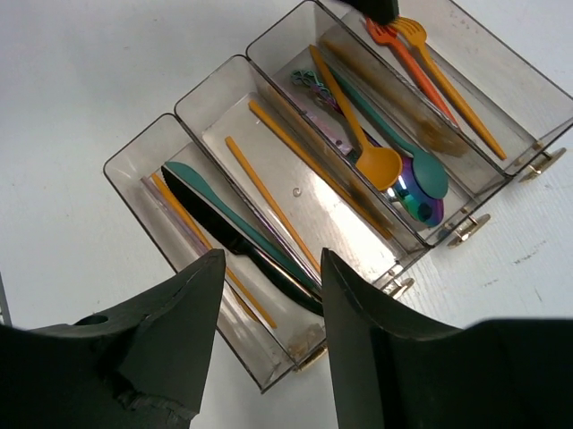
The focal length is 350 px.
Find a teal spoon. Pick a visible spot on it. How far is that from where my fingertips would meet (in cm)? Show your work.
Where the fingertips would meet: at (271, 258), depth ≈ 14.9 cm
Teal spoon: at (183, 172), depth ≈ 34.4 cm
Ahead = object depth - fingertip depth = 34.4 - 14.9 = 19.5 cm
Right of the fingertips ≈ -9.5 cm
Down from the fingertips ≈ -6.4 cm
Total distance = √(ahead² + right² + down²) = √(19.5² + (-9.5)² + (-6.4)²) = 22.6 cm
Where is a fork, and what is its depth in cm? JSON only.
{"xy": [410, 29], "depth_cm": 33.8}
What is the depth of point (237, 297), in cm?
32.2
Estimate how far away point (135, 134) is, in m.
0.36
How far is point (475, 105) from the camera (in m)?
0.33
